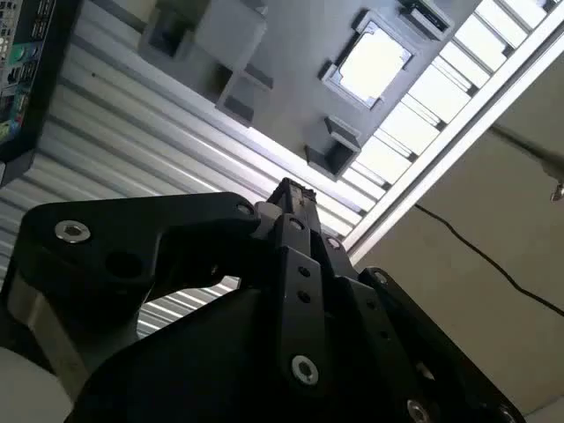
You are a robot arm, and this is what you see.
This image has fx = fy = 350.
Given point (362, 297) and point (478, 242), the farther one from the lens is point (478, 242).
The range from the camera to point (367, 68) is 0.289 metres.
By my estimate, point (466, 98) is 0.325 metres from the camera.
